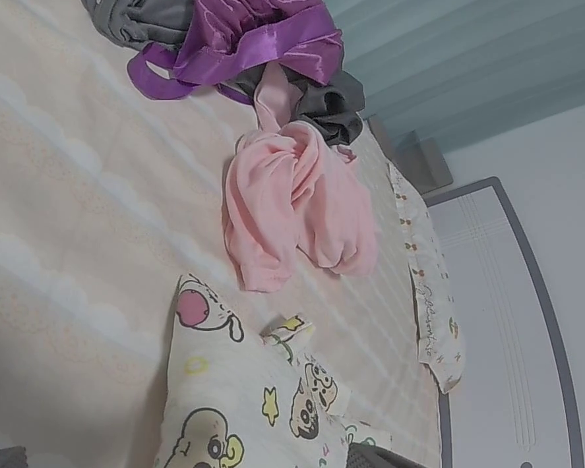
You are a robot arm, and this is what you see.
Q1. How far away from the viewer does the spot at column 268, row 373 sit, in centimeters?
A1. About 18.6cm.

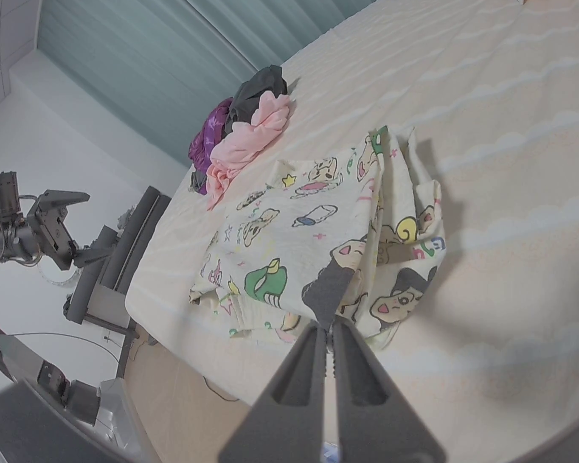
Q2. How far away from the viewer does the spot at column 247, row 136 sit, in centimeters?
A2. About 42.9cm.

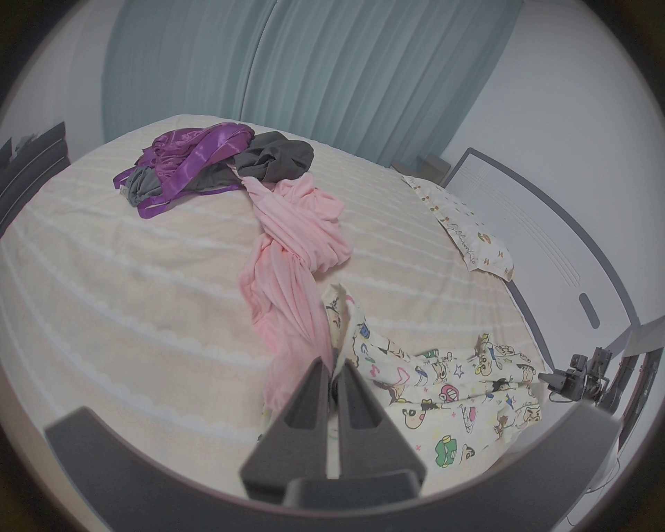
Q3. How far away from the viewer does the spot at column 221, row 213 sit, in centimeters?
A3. About 30.1cm.

